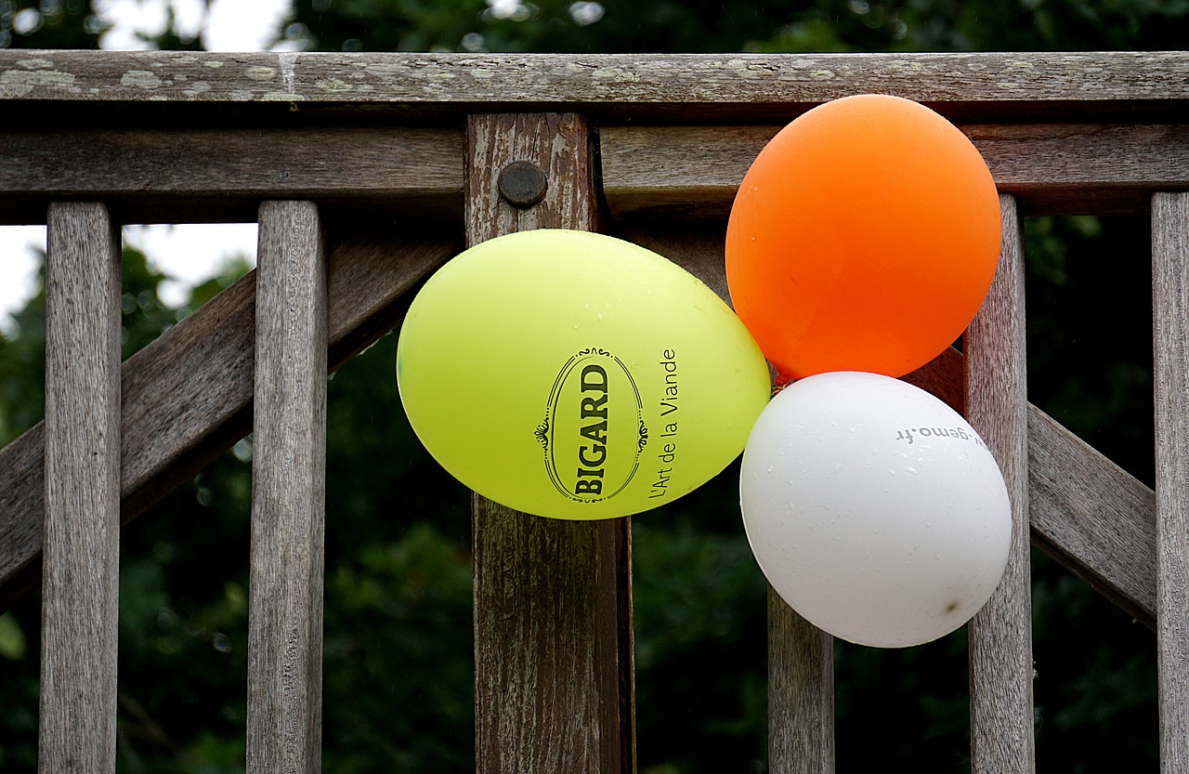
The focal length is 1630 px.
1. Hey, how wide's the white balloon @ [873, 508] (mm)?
The white balloon @ [873, 508]: about 201 mm.
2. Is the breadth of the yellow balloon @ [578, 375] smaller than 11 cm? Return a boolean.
false
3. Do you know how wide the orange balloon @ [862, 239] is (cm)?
It's about 18.9 cm across.
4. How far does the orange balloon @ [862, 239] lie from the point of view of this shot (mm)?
About 1142 mm from the camera.
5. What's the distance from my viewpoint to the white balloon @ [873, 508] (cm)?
It's roughly 109.7 cm from the lens.
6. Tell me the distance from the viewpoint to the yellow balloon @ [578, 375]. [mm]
About 1114 mm from the camera.
